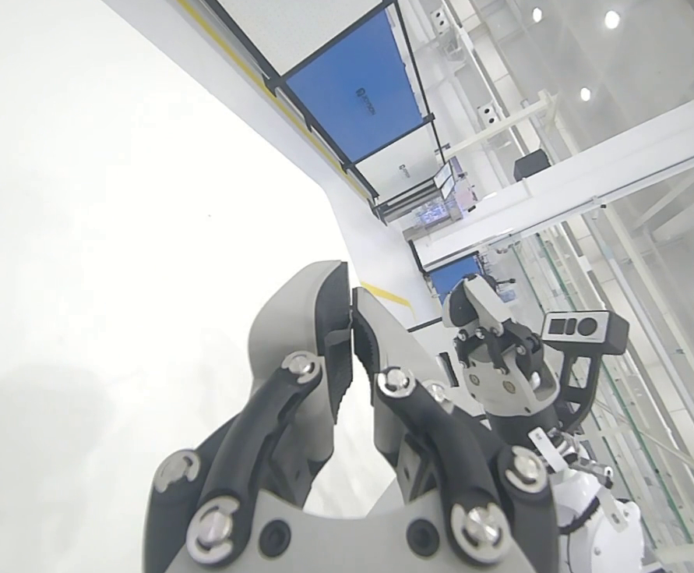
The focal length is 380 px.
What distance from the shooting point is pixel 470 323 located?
31.0 centimetres

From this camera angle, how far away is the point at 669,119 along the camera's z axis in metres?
2.438

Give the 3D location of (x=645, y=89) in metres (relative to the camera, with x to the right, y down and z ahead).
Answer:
(2.699, -1.789, 3.134)

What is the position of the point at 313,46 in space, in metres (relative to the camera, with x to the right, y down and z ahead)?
(-0.196, -1.407, 2.055)

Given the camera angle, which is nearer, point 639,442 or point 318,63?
point 318,63

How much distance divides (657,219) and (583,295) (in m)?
1.176

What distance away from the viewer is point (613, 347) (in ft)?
0.999

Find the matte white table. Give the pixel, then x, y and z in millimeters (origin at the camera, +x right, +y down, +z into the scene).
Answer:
(50, 127), at (-209, -112, 244)

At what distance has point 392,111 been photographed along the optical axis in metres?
2.690

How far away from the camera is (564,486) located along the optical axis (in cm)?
27.4

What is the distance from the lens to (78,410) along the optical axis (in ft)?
0.646

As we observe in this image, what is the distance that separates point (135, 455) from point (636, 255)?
5.152 metres

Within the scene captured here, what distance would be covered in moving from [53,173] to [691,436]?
6002 mm

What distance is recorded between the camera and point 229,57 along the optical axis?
1.866 metres

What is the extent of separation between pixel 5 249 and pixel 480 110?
5208 millimetres

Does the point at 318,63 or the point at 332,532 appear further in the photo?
the point at 318,63

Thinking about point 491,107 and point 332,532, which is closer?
point 332,532

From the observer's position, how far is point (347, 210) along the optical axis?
9.061 ft
